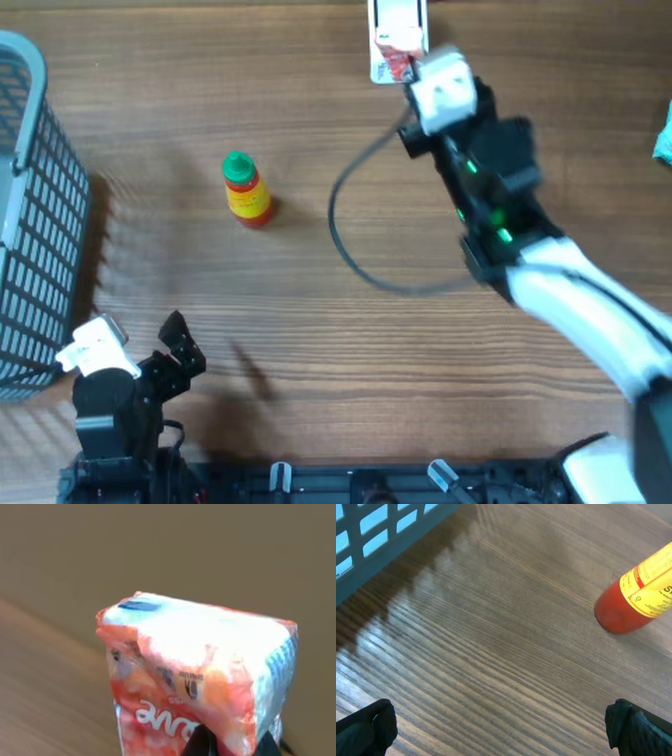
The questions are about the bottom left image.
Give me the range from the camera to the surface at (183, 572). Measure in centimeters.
42.0 centimeters
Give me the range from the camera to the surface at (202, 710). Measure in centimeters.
8.6 centimeters
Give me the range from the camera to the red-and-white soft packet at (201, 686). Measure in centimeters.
8.5 centimeters
